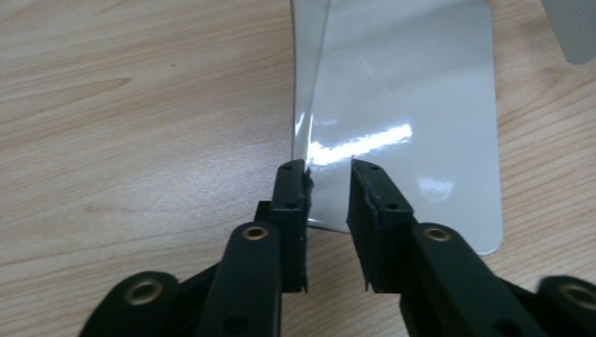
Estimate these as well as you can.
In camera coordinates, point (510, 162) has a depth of 13.2 cm.
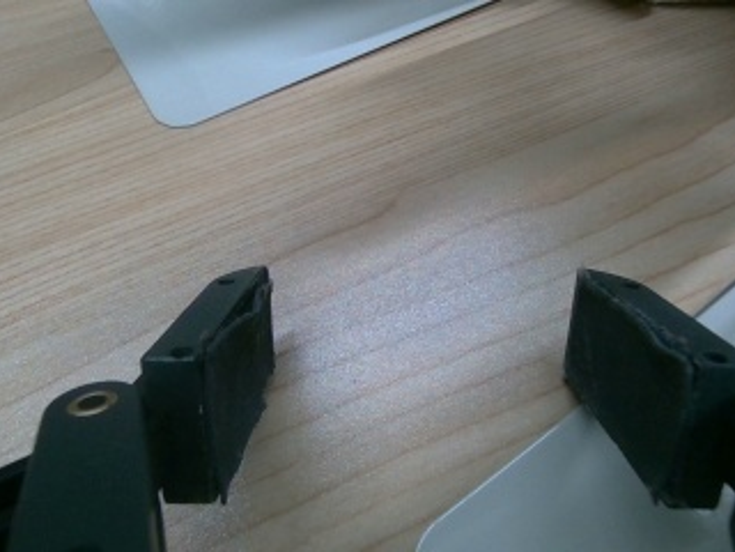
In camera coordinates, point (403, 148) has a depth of 13.8 cm.
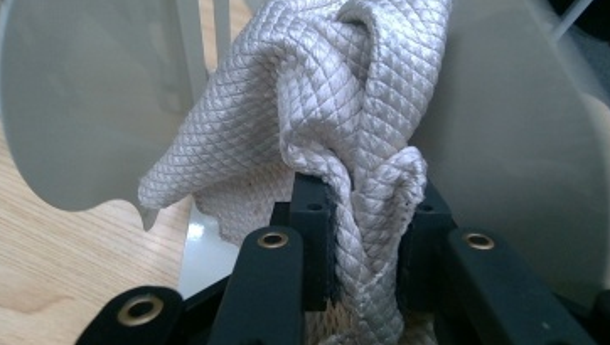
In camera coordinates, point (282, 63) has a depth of 9.0 cm.
